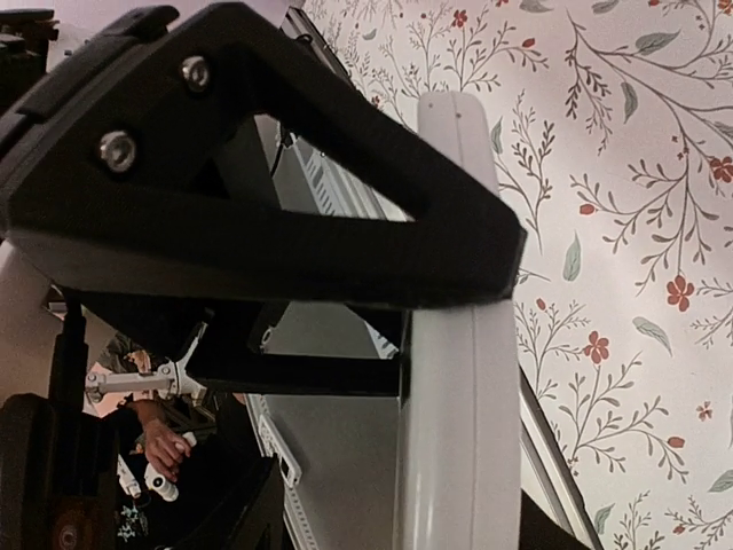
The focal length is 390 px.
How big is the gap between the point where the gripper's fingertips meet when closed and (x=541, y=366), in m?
0.190

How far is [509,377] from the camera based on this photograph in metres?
0.056

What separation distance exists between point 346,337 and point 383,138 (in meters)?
0.379

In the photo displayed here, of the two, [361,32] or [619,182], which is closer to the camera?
[619,182]

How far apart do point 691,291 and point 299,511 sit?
0.614m

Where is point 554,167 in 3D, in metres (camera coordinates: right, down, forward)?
(0.123, -0.070, 0.233)

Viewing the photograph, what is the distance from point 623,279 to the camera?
19.8cm

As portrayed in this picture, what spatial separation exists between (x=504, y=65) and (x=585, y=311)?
7.42 inches

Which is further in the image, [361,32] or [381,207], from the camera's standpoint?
[361,32]

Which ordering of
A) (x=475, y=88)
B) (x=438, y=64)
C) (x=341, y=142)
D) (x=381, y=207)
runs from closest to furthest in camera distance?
(x=341, y=142) < (x=475, y=88) < (x=438, y=64) < (x=381, y=207)

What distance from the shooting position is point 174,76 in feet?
0.181

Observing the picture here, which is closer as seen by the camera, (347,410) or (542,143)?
(542,143)

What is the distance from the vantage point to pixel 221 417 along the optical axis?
0.919 metres

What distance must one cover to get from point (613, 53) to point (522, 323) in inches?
7.64

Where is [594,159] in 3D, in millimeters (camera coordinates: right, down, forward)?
(141, -71, 209)

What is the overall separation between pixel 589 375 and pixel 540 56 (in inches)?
8.67

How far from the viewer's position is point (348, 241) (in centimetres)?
5.3

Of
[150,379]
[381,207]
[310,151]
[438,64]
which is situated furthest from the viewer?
[150,379]

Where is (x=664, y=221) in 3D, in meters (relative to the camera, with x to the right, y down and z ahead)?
(0.167, -0.029, 0.176)

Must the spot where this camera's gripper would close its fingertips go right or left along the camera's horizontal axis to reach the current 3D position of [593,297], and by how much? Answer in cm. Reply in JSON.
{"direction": "right", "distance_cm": 13.8}

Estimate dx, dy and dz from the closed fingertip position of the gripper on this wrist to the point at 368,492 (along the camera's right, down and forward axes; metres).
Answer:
(-0.001, 0.198, 0.309)

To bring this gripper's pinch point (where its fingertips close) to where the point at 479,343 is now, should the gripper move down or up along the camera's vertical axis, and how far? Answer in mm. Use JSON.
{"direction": "up", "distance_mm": 42}

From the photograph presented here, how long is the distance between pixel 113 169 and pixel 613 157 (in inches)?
9.70

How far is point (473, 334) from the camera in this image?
59mm

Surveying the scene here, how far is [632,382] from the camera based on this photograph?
191 mm

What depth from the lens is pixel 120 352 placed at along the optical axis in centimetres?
228.3

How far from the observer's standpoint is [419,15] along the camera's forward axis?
1.069 feet
